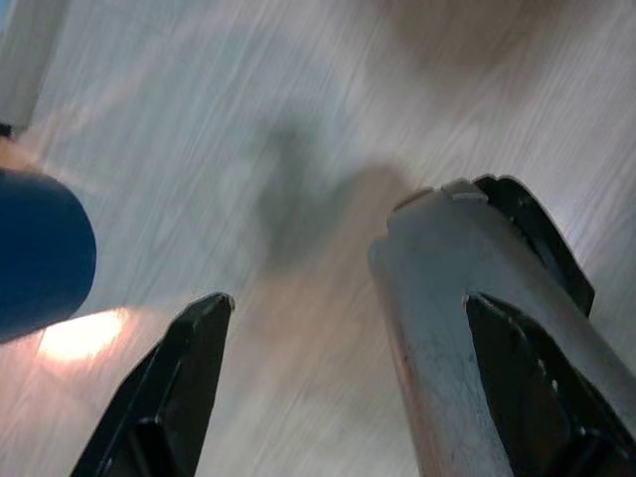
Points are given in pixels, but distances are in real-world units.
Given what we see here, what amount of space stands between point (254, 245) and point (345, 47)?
248 mm

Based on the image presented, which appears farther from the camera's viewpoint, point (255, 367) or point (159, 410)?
point (255, 367)

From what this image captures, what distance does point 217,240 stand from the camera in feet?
1.654

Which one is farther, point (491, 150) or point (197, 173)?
point (197, 173)

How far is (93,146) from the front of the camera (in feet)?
1.753

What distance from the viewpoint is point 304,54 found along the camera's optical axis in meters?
0.454

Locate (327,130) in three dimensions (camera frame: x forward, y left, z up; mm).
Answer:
(457, -6, 119)

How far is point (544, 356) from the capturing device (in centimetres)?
7.7

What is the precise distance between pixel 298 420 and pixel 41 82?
558 millimetres

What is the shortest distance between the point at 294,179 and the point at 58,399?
1.601 ft

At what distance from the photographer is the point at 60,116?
1.778 feet

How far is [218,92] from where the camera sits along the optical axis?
0.484 m

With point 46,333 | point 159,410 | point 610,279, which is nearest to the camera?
point 159,410

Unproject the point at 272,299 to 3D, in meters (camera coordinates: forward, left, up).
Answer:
(0.493, 0.059, -0.076)

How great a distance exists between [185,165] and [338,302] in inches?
9.96

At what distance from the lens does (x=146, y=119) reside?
20.14 inches

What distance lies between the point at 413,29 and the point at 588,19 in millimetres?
164

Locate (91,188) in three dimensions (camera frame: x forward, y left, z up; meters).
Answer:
(0.541, 0.308, 0.065)

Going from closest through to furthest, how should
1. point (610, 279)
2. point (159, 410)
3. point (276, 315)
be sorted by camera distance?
point (159, 410)
point (610, 279)
point (276, 315)

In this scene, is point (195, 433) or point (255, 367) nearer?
point (195, 433)

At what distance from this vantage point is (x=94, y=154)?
0.535m

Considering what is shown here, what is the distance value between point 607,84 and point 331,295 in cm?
35.2

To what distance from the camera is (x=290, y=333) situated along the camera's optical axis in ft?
1.613
